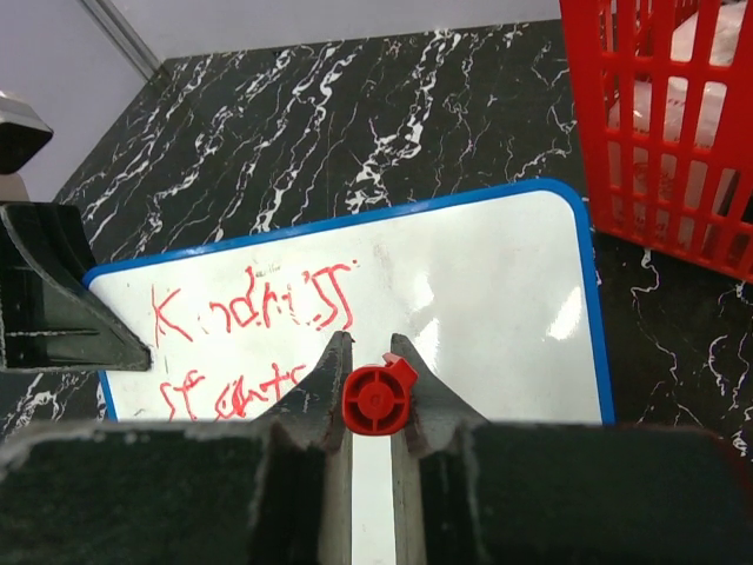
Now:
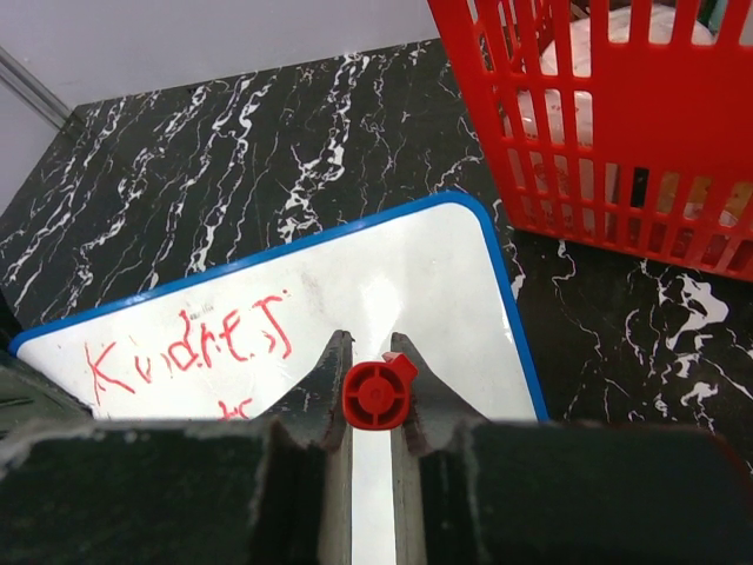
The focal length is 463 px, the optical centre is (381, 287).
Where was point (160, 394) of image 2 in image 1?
[217, 347]
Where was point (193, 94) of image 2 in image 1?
[277, 57]
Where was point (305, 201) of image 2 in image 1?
[376, 176]
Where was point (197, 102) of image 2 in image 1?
[280, 66]
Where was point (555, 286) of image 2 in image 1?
[634, 297]
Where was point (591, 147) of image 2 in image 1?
[709, 149]
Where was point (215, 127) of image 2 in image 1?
[296, 92]
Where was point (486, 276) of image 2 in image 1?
[572, 273]
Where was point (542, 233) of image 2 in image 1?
[628, 239]
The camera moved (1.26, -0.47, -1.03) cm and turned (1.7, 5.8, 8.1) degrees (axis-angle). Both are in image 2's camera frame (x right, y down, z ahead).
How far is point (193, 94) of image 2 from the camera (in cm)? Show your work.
In image 1: (277, 57)
Lens distortion: small
Corrected for the turn = (277, 57) rotated by (-1.7, -5.8, -8.1) degrees = (197, 87)
Disparity in y = 87 - 94 = -7 px, too small to triangulate
Depth by eye ≈ 65.8 cm
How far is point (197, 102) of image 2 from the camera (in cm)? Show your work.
In image 1: (280, 66)
Lens distortion: small
Corrected for the turn = (280, 66) rotated by (-1.7, -5.8, -8.1) degrees = (201, 96)
Disparity in y = 96 - 102 = -6 px, too small to triangulate
Depth by eye ≈ 64.3 cm
